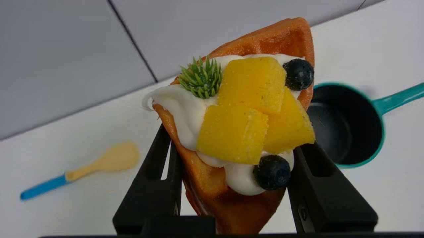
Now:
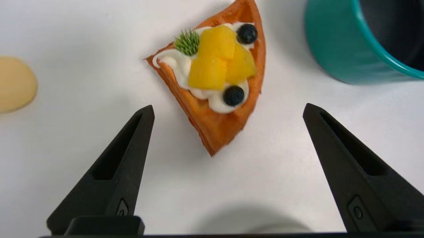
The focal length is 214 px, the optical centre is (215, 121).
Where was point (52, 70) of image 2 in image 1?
[144, 152]
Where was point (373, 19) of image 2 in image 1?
[320, 132]
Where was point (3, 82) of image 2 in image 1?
[121, 158]
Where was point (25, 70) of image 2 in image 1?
[132, 152]
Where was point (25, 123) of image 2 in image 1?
[124, 181]
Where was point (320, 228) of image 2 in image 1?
out of view
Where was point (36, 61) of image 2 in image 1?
[137, 147]
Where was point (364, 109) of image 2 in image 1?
hidden
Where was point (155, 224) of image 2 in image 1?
out of view
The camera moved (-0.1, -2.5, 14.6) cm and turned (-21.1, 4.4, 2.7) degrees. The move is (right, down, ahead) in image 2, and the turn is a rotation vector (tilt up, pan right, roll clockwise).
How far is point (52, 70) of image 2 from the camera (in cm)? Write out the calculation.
Match in image 1: (144, 152)
Lens distortion: small
With the camera's turn undone = (144, 152) rotated by (21.1, -4.4, -2.7) degrees = (124, 76)
Disparity in x = 124 - 52 = 72 px
Pixels from centre = 124 - 215 = -91 px
Depth = (focal length * move right - pixels from centre * move ahead) / disparity = (214 * (-0.1) - (-91) * 14.6) / 72 = (-21.4 - (-1328.6)) / 72 = 1307.2 / 72 = 18.2 cm
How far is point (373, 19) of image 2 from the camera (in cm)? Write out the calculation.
Match in image 1: (320, 132)
Lens distortion: small
With the camera's turn undone = (320, 132) rotated by (21.1, -4.4, -2.7) degrees = (304, 47)
Disparity in x = 304 - 373 = -69 px
Pixels from centre = 304 - 215 = 89 px
Depth = (focal length * move right - pixels from centre * move ahead) / disparity = (214 * (-0.1) - 89 * 14.6) / (-69) = (-21.4 - 1299.4) / (-69) = -1320.8 / (-69) = 19.1 cm
